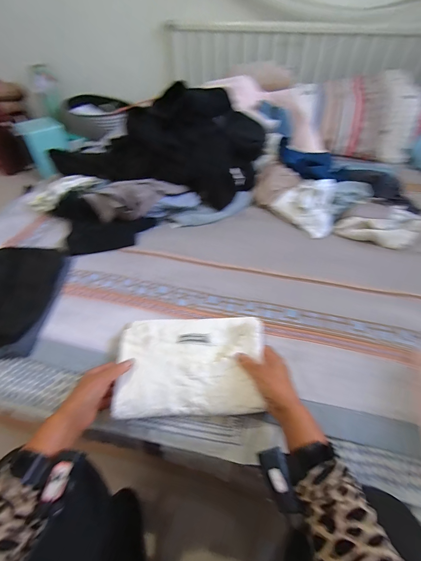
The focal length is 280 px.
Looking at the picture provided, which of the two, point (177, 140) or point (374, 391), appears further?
point (177, 140)

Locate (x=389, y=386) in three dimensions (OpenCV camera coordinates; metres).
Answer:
(0.312, 0.185, 0.486)

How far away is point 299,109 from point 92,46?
1.54m

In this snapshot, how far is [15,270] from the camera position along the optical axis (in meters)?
0.62

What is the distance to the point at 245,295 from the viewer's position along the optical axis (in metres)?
0.69

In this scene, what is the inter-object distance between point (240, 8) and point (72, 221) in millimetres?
1619

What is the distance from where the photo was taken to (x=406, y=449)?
1.426 ft

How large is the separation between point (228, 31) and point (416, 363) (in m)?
1.97

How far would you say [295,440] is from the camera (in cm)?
37.2

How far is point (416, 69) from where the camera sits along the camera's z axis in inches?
58.38

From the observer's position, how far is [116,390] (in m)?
0.47

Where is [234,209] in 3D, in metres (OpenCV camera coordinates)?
(0.077, -0.224, 0.871)

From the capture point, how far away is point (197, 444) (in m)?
0.46

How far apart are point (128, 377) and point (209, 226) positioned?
499 mm

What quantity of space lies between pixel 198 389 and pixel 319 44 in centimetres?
192.4

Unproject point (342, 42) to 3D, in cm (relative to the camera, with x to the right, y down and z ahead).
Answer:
(71.8, -129.4, 150.8)

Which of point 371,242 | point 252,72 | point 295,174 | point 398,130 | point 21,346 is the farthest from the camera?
point 252,72

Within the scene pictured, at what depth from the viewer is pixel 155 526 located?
0.98 meters

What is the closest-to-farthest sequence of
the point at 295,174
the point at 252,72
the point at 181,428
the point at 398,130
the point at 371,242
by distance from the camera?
the point at 181,428, the point at 371,242, the point at 295,174, the point at 398,130, the point at 252,72

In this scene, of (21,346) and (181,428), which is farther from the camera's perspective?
(21,346)

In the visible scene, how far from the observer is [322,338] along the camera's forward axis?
1.846ft

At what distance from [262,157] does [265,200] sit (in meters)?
0.17

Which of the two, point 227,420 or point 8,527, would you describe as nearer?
point 8,527
